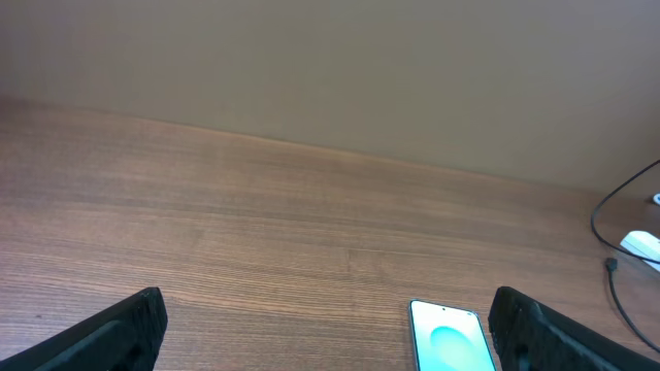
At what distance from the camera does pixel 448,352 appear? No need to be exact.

About 29 cm.

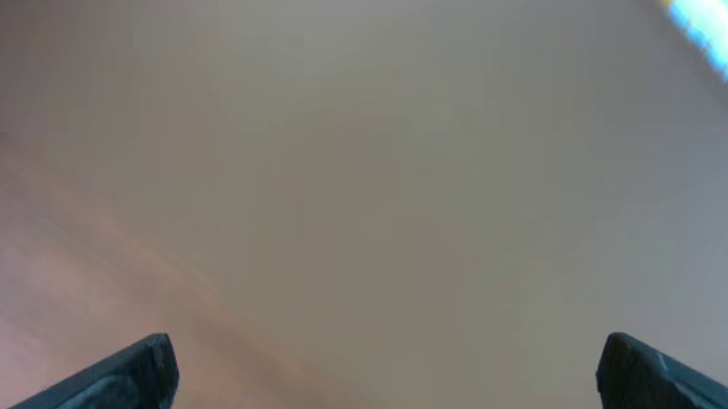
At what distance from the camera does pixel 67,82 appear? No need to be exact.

About 63 cm.

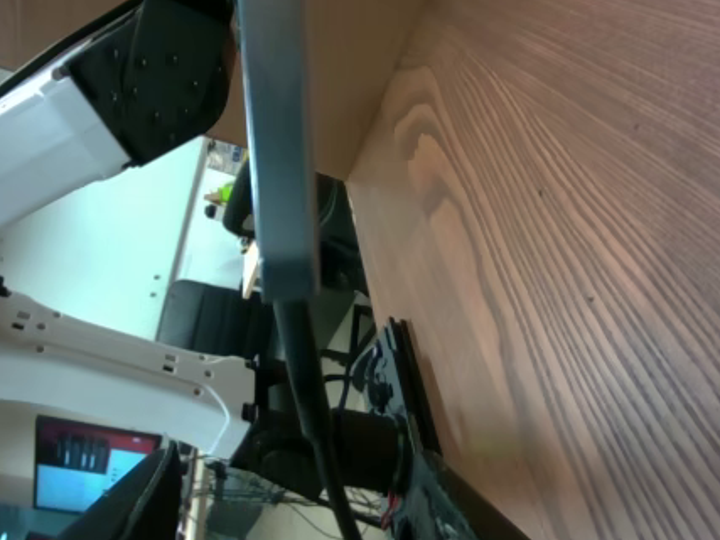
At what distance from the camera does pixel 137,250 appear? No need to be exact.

About 334 cm.

